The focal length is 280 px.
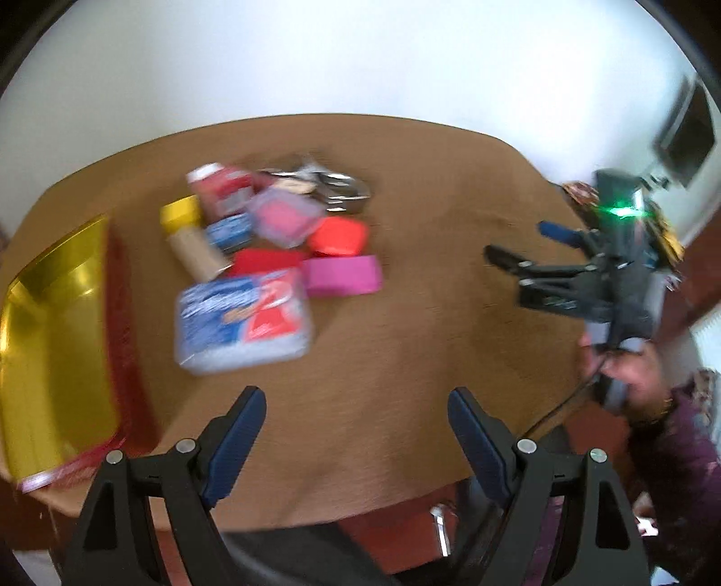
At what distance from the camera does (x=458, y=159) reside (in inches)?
15.74

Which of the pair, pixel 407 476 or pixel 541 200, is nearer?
pixel 407 476

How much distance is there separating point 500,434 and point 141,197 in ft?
1.437

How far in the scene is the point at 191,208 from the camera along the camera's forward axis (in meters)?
0.226

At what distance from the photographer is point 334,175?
294 mm

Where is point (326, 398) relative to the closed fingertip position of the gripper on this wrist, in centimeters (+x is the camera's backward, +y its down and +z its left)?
(-5.5, 2.8, 2.1)

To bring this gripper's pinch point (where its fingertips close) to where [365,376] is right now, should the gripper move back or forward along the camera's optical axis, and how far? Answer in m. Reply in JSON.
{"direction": "forward", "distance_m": 0.067}

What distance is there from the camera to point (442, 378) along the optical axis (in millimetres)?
204

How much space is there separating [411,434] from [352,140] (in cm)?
41.2

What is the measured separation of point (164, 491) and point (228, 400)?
5.29 inches

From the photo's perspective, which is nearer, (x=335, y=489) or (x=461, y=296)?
(x=335, y=489)

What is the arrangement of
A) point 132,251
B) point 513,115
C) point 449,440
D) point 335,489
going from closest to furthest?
point 335,489 < point 449,440 < point 132,251 < point 513,115

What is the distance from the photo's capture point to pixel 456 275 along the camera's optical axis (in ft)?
0.856

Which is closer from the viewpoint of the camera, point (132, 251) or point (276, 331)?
point (276, 331)

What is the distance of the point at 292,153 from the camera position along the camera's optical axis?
34.1 cm

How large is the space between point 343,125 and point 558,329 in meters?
0.455

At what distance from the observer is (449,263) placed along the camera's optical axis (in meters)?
0.267

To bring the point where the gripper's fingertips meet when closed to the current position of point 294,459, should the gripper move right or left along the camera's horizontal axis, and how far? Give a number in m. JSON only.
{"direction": "left", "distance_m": 0.041}

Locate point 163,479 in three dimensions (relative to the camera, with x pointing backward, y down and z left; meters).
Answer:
(-0.051, 0.046, 0.053)

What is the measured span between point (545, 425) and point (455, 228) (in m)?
0.232

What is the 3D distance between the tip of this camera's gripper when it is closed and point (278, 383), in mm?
80

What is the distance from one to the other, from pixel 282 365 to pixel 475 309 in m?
0.176

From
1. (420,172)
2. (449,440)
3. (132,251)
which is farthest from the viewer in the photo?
(420,172)

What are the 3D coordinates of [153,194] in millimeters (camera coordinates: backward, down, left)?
(-275, -155, 274)

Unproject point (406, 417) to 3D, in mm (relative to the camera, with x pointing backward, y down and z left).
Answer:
(-185, 78, -36)

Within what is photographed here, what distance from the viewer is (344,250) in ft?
0.774

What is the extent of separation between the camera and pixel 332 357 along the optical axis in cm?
20.2
